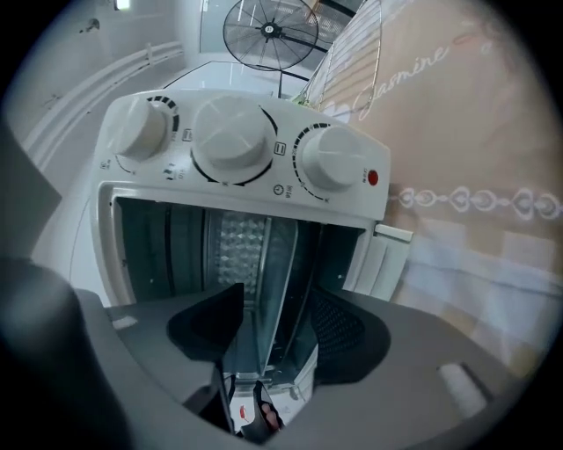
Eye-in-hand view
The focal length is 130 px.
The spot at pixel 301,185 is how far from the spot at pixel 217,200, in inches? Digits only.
2.0
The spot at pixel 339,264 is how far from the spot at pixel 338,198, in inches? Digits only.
3.5
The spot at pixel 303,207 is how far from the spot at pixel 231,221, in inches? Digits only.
10.7
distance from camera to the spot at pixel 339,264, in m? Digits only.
0.141
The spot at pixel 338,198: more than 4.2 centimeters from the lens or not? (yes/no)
Yes
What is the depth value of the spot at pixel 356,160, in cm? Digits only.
7.0
